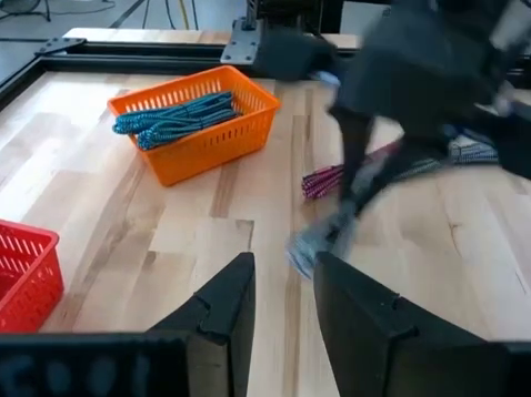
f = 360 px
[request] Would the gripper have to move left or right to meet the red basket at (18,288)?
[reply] left
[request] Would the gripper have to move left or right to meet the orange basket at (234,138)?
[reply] left
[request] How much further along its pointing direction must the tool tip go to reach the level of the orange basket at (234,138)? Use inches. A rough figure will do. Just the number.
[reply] 11
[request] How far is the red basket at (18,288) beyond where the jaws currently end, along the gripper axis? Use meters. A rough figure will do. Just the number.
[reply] 0.09
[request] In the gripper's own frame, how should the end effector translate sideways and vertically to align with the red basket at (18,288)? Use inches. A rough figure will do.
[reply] left by 6, then down by 3
